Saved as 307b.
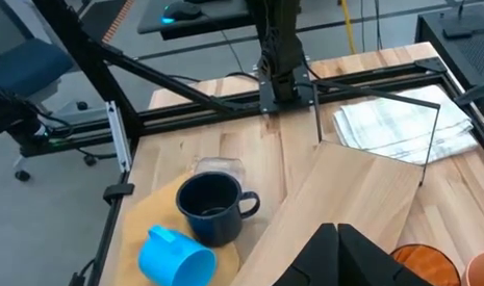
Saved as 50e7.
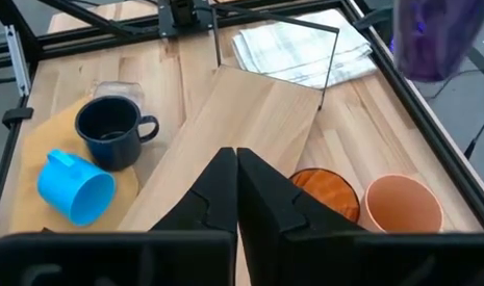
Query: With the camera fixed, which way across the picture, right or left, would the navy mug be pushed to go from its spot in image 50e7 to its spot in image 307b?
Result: Right
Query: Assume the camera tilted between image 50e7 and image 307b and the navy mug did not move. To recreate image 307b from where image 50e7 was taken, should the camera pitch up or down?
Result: Up
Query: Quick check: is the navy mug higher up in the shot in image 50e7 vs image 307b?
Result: Yes
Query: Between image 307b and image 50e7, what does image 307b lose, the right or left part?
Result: Right
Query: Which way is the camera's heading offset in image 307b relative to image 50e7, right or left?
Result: Left
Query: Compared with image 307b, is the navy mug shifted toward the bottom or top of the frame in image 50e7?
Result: Top
